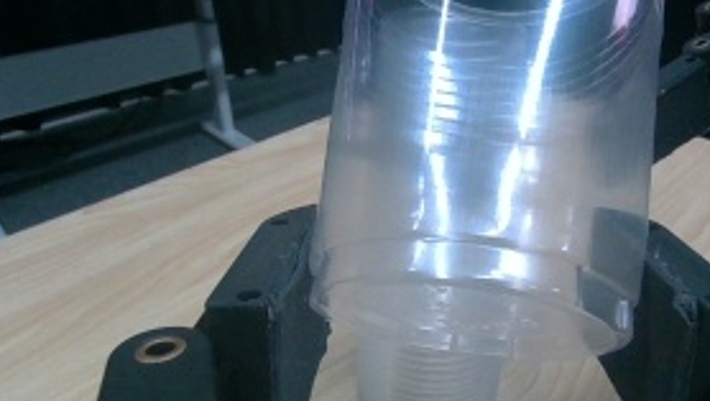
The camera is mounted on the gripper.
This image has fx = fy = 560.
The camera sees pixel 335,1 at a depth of 2644 millimeters.
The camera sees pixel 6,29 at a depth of 1699 millimeters.
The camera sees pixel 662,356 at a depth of 71 millimeters.
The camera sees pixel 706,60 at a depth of 155 millimeters.
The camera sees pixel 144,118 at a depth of 2124 millimeters.
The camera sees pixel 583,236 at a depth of 68 millimeters.
